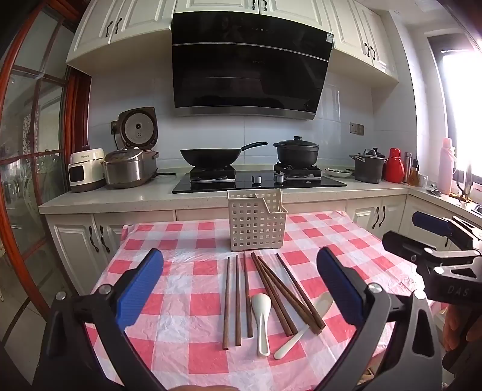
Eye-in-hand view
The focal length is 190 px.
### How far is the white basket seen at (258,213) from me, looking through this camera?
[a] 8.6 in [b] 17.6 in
[b] 17.6 in

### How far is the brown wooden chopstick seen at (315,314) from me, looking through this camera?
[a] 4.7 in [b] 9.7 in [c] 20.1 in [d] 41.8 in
[b] 9.7 in

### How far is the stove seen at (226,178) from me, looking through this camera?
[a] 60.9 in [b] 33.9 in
[b] 33.9 in

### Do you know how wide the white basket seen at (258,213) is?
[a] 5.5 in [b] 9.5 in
[a] 5.5 in

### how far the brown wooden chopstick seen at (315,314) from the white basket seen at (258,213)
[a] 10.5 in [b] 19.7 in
[a] 10.5 in

